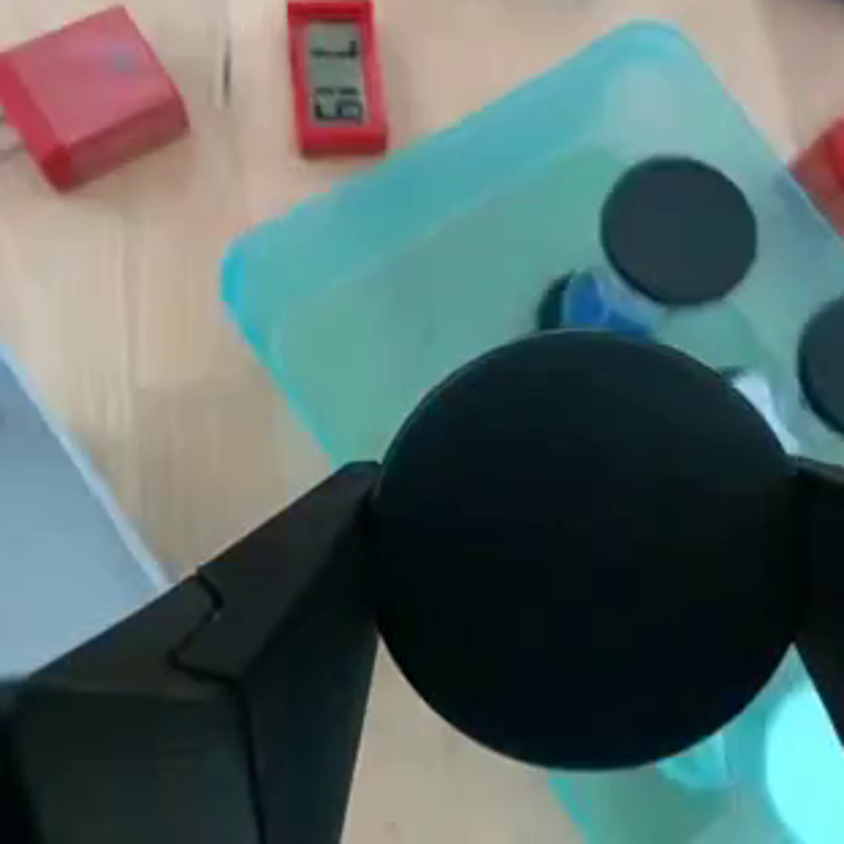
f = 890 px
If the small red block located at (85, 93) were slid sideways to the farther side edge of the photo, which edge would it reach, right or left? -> right
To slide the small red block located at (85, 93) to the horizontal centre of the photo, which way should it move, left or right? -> right
